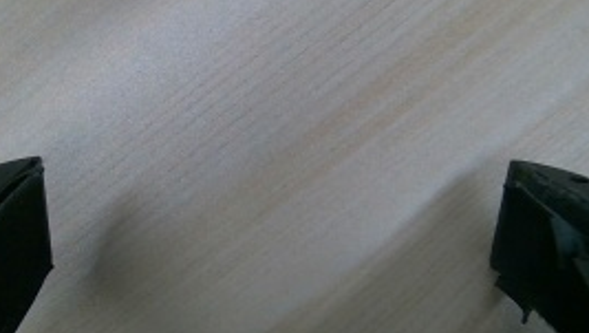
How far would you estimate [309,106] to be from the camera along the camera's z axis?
114mm

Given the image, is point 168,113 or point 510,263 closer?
point 510,263

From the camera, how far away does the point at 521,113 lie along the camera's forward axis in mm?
116

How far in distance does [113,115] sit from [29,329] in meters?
0.054

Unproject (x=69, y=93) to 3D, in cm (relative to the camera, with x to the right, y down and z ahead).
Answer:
(-5.6, -1.8, 11.3)

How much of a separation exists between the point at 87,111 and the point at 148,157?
2.0cm

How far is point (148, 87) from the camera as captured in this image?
11.4 centimetres

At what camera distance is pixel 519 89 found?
4.57 inches

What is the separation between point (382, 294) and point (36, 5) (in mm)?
111

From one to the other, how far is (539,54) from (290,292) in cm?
7.9

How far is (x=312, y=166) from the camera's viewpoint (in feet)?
0.370

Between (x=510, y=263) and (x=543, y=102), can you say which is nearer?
(x=510, y=263)

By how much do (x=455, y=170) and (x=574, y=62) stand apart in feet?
0.120

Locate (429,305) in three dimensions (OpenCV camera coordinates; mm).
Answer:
(29, 30, 110)

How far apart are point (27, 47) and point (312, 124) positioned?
0.075 m

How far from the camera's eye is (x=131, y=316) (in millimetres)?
107

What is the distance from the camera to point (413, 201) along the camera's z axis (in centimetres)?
11.3

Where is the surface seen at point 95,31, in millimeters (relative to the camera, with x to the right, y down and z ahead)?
(-50, -34, 115)

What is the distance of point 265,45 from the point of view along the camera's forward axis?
11.6 centimetres

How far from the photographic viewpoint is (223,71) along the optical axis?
0.376 ft
